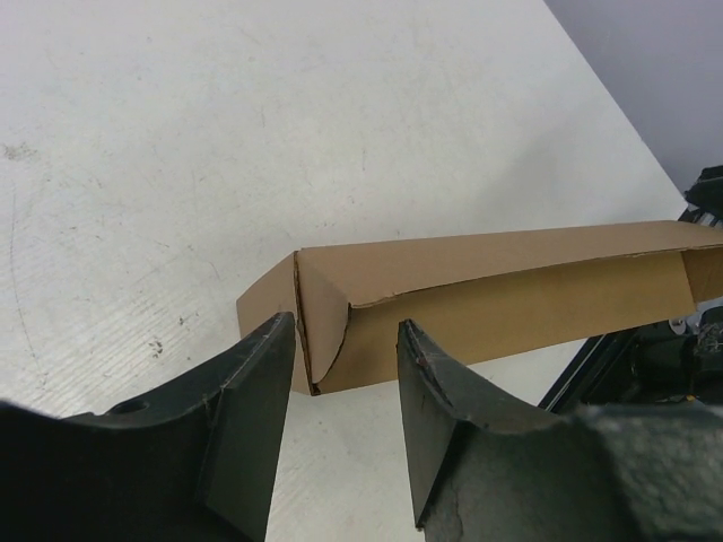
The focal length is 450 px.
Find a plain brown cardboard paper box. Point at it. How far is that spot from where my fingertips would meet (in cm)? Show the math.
Where the fingertips would meet: at (344, 327), depth ≈ 14.9 cm
Plain brown cardboard paper box: at (493, 296), depth ≈ 22.8 cm
Forward = object depth − fingertip depth = 22.8 − 14.9 = 7.9 cm
Right of the fingertips ≈ 7.4 cm
Down from the fingertips ≈ -0.7 cm
Straight-line distance = √(forward² + right² + down²) = √(7.9² + 7.4² + (-0.7)²) = 10.8 cm
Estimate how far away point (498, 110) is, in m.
0.51
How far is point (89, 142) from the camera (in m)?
0.34
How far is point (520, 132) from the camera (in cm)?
51.2
